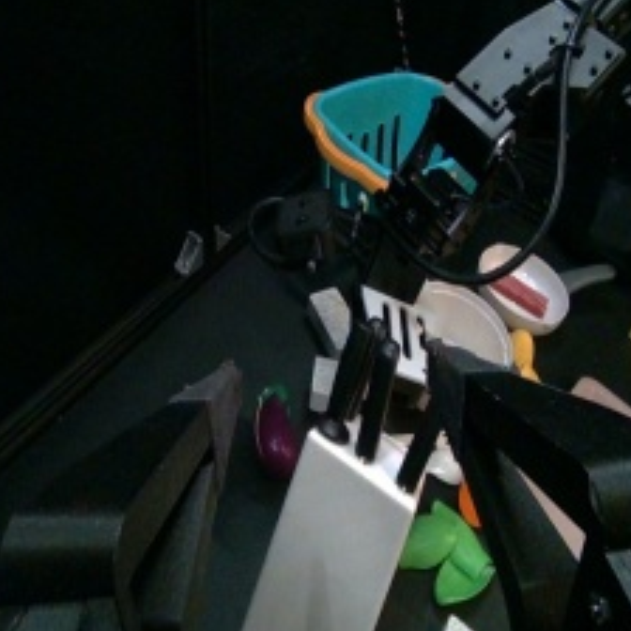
At what distance from the camera does the point at (488,333) appear? Answer: 52 centimeters
Determine the distance from the point at (449,491) to the point at (38,556). Answer: 41 centimeters
Give me the range from the camera to the point at (449,491). Answer: 43 centimeters
Estimate depth: the point at (246,243). Answer: 62 centimeters
